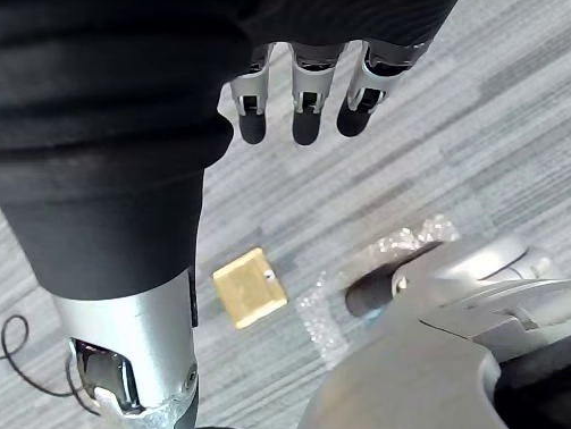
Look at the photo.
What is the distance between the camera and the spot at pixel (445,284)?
approximately 0.281 m
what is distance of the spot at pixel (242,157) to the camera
approximately 0.684 m
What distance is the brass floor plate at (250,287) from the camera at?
approximately 0.649 m
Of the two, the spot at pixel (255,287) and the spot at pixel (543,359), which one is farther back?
the spot at pixel (255,287)
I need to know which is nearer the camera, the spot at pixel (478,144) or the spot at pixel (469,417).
the spot at pixel (469,417)
